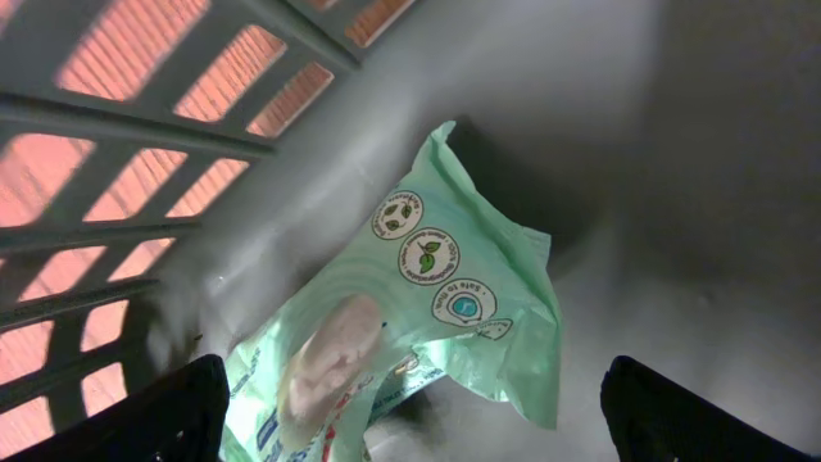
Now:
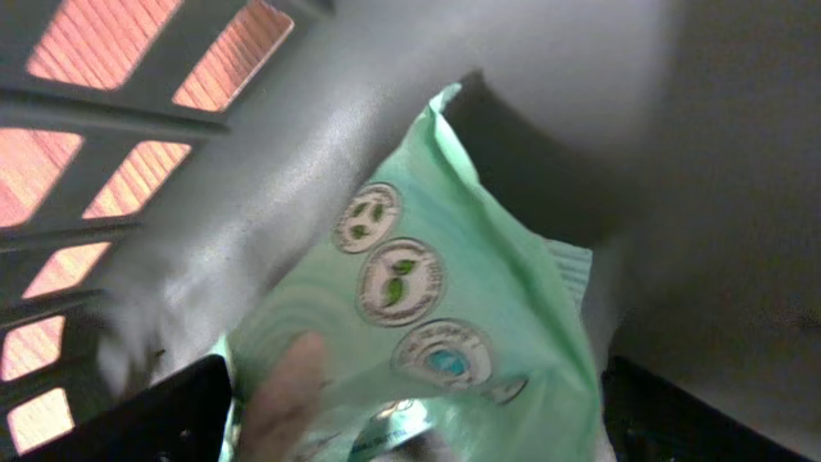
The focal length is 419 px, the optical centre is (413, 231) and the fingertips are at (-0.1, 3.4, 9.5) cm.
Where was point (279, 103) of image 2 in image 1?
[312, 133]
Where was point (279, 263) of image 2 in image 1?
[307, 257]
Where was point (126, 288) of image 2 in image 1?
[177, 279]
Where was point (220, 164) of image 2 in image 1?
[267, 178]
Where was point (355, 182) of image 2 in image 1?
[374, 194]
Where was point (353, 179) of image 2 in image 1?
[369, 191]
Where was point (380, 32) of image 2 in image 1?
[392, 83]
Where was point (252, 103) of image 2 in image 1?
[296, 132]
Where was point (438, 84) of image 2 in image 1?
[435, 121]
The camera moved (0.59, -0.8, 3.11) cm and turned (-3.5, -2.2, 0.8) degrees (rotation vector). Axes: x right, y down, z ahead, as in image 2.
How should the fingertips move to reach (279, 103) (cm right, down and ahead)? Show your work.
In image 1: (312, 133)
Lens distortion: small
Corrected for the turn = (312, 133) rotated by (3.5, 2.2, -0.8) degrees = (326, 108)
Parallax in x = 326 - 279 = 47 px
Pixels from centre = 326 - 413 = -87 px
Depth = (focal length * move right - pixels from centre * move ahead) / parallax = (419 * 0.59 - (-87) * 3.11) / 47 = (247.21 - (-270.57)) / 47 = 517.78 / 47 = 11.0 cm
Right of the camera = (x - centre x) * depth / focal length = (279 - 413) * 11.0 / 419 = -3.5 cm
Down from the camera = (y - centre y) * depth / focal length = (103 - 231) * 11.0 / 419 = -3.4 cm
From the fingertips = (right, down, depth) - fingertips = (-3.5, -3.4, 11.0) - (-0.1, 3.4, 9.5) = (-3.4, -6.8, 1.5) cm
Between the fingers? no
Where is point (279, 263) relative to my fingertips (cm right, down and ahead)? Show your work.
In image 1: (307, 257)
Lens distortion: small
Corrected for the turn = (307, 257) rotated by (3.5, 2.2, -0.8) degrees = (324, 233)
Parallax in x = 324 - 279 = 45 px
Pixels from centre = 324 - 413 = -89 px
Depth = (focal length * move right - pixels from centre * move ahead) / parallax = (419 * 0.59 - (-89) * 3.11) / 45 = (247.21 - (-276.79)) / 45 = 524 / 45 = 11.6 cm
Right of the camera = (x - centre x) * depth / focal length = (279 - 413) * 11.6 / 419 = -3.7 cm
Down from the camera = (y - centre y) * depth / focal length = (263 - 231) * 11.6 / 419 = 0.9 cm
From the fingertips = (right, down, depth) - fingertips = (-3.7, 0.9, 11.6) - (-0.1, 3.4, 9.5) = (-3.6, -2.5, 2.1) cm
Between the fingers? no
